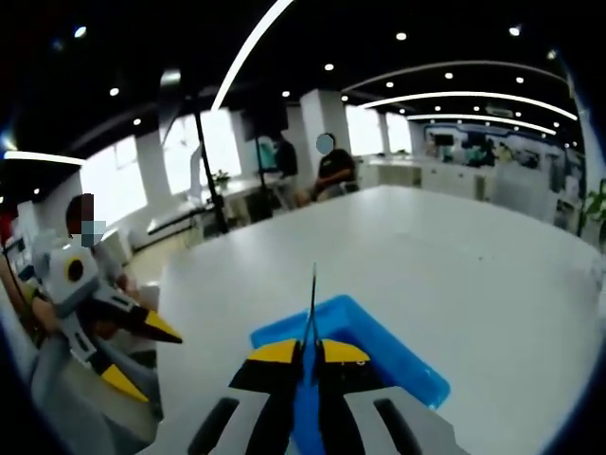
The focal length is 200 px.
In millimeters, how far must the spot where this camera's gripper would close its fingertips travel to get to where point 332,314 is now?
116

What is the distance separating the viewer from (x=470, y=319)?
0.649 ft

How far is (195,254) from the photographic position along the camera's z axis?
564mm

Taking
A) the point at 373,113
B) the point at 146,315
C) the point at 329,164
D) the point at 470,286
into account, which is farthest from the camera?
the point at 373,113

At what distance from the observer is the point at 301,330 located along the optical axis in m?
0.22

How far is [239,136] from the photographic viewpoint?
3521 millimetres

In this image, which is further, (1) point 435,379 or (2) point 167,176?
(2) point 167,176

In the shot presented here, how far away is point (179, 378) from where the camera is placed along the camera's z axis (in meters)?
0.18

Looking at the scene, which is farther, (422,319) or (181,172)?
(181,172)

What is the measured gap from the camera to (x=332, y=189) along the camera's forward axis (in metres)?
2.09

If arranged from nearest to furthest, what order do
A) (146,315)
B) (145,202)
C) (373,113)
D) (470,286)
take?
(146,315)
(470,286)
(145,202)
(373,113)

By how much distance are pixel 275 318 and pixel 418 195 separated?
836 mm

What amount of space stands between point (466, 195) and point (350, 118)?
3.54 m

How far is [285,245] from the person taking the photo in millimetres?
528

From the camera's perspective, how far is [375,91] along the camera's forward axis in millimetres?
3479

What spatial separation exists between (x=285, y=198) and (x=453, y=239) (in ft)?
6.69

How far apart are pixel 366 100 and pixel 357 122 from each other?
0.74 meters

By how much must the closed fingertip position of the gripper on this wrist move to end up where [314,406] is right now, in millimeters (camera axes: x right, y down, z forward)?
(5, 105, 28)

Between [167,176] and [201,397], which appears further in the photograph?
[167,176]

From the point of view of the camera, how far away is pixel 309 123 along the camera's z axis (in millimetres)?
3528

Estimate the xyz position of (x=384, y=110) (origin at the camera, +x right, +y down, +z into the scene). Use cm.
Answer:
(224.5, -376.0, 449.6)

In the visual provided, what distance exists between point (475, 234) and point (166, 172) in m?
4.38

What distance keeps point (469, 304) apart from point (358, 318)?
0.19m

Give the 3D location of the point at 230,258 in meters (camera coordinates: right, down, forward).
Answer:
(-0.200, 0.043, 0.502)

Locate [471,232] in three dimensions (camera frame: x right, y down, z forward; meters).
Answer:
(0.456, -0.026, 0.416)

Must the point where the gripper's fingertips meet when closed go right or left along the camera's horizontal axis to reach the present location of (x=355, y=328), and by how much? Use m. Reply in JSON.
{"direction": "right", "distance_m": 0.056}

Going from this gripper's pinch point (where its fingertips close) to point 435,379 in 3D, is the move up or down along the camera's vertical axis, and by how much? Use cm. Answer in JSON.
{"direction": "down", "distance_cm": 5.2}
